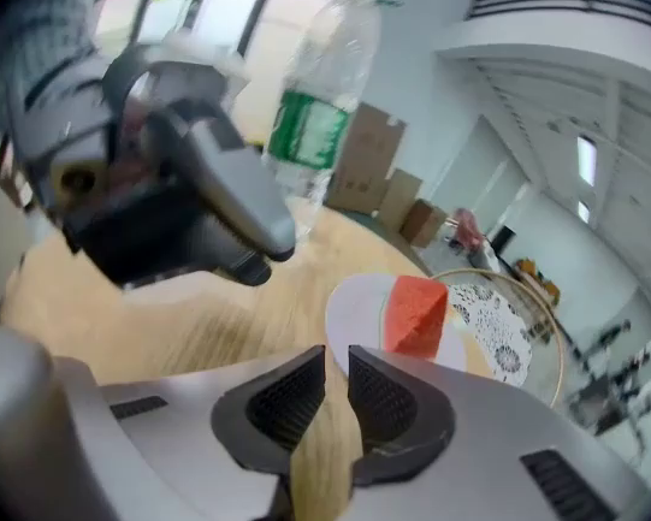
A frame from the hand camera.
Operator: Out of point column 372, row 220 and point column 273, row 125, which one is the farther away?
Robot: Point column 372, row 220
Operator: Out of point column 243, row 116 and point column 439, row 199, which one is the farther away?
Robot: Point column 439, row 199
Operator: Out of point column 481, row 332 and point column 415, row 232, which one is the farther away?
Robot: Point column 415, row 232
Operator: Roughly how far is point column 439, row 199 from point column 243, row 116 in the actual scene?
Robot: Roughly 341 cm
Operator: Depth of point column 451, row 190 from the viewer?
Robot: Roughly 286 cm
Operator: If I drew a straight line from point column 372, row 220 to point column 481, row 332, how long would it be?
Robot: Roughly 218 cm
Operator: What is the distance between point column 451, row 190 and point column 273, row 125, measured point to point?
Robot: Roughly 381 cm
